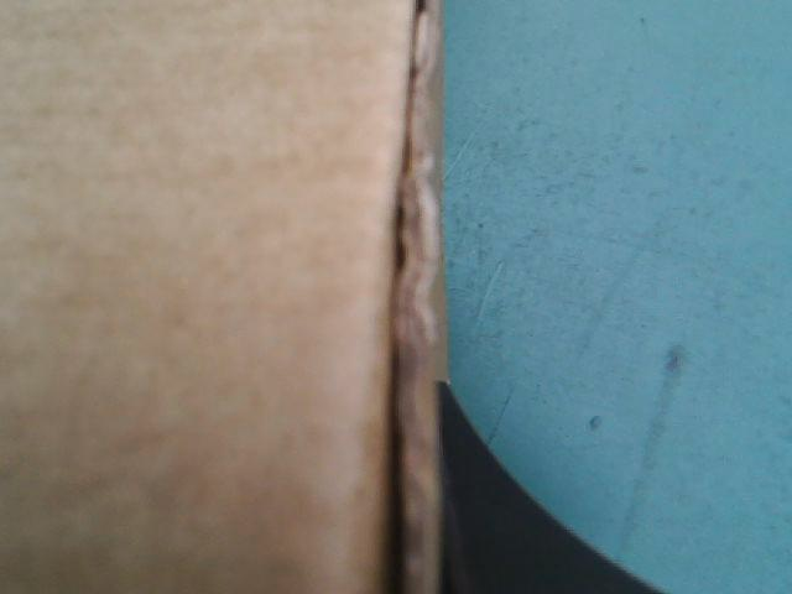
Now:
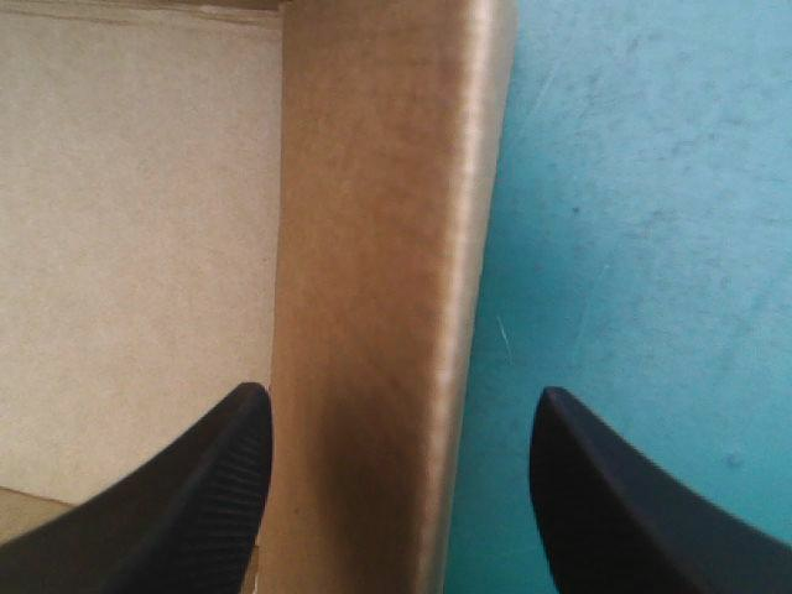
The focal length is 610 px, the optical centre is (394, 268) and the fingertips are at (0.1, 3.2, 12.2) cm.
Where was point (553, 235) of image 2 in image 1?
[465, 242]
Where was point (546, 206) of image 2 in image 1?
[460, 221]
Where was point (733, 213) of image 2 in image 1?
[586, 233]
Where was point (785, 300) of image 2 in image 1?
[625, 296]
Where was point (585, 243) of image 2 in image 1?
[486, 248]
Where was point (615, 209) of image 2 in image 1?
[507, 227]
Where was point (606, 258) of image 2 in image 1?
[500, 259]
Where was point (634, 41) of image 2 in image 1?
[522, 124]
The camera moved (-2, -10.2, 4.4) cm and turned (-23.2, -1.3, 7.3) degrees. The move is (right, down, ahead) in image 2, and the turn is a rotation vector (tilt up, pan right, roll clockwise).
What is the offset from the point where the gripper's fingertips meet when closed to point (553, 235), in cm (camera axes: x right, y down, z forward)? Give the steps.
Same point in image 1: (465, 242)
Lens distortion: small
Corrected for the turn = (465, 242) rotated by (23.2, 1.3, -7.3) degrees = (466, -36)
Disparity in y = -36 - 235 = -271 px
Pixels from centre = -36 - 268 = -304 px
Depth = (focal length * move down - pixels from centre * move ahead) / disparity = (610 * (-10.2) - (-304) * 4.4) / (-271) = (-6222 - (-1337.6)) / (-271) = -4884.4 / (-271) = 18.0 cm
Right of the camera = (x - centre x) * depth / focal length = (553 - 394) * 18.0 / 610 = 4.7 cm
Down from the camera = (y - centre y) * depth / focal length = (235 - 268) * 18.0 / 610 = -1.0 cm
Offset = (right, down, depth) - fingertips = (4.7, -1.0, 18.0) - (0.1, 3.2, 12.2) = (4.6, -4.2, 5.8) cm
Between the fingers? no
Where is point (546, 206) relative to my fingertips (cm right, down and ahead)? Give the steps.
Same point in image 1: (460, 221)
Lens distortion: small
Corrected for the turn = (460, 221) rotated by (23.2, 1.3, -7.3) degrees = (459, -62)
Disparity in y = -62 - 206 = -268 px
Pixels from centre = -62 - 268 = -330 px
Depth = (focal length * move down - pixels from centre * move ahead) / disparity = (610 * (-10.2) - (-330) * 4.4) / (-268) = (-6222 - (-1452)) / (-268) = -4770 / (-268) = 17.8 cm
Right of the camera = (x - centre x) * depth / focal length = (546 - 394) * 17.8 / 610 = 4.4 cm
Down from the camera = (y - centre y) * depth / focal length = (206 - 268) * 17.8 / 610 = -1.8 cm
Offset = (right, down, depth) - fingertips = (4.4, -1.8, 17.8) - (0.1, 3.2, 12.2) = (4.3, -5.0, 5.6) cm
Between the fingers? no
